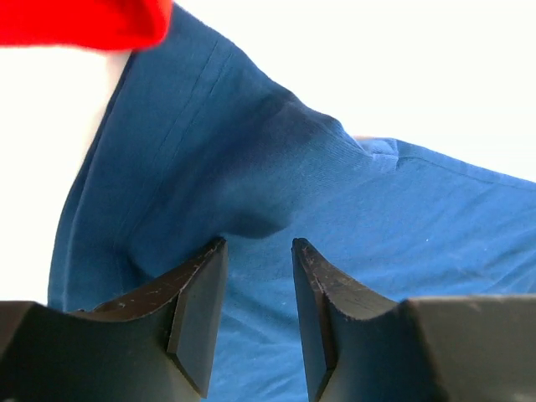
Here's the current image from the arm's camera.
### right or left: where does the red t-shirt located at (97, 24) have to go to get to the navy cloth located at (205, 151)?
right

### In this wrist-camera image, is the navy cloth located at (205, 151) closer to the camera than the red t-shirt located at (97, 24) or farther from it?
farther

### If the navy cloth located at (205, 151) were slid to the red t-shirt located at (97, 24), which way would it move in the image, down or up?
up

